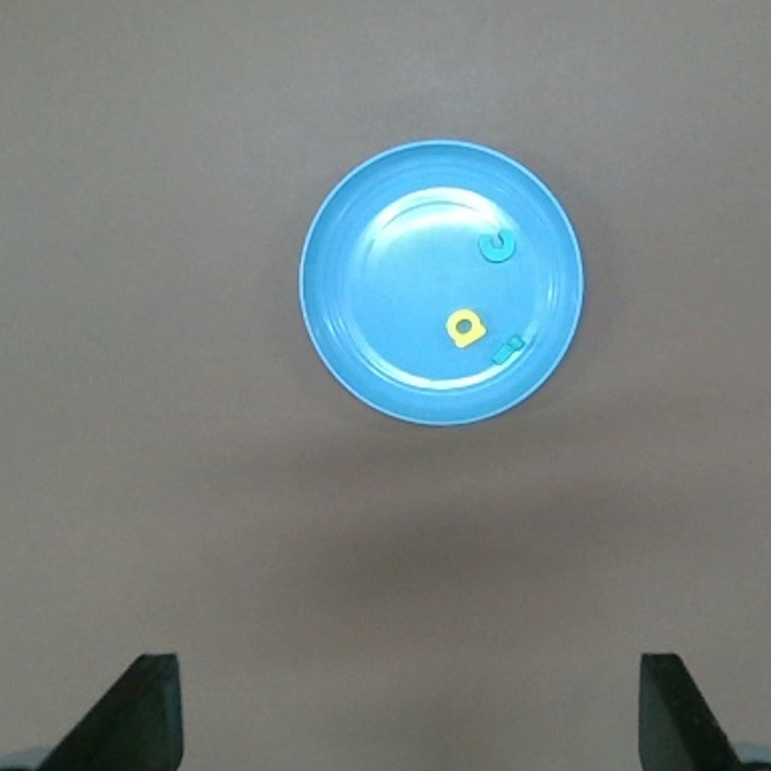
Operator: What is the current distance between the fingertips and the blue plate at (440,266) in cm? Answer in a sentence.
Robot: The distance separating the blue plate from the fingertips is 41.8 cm.
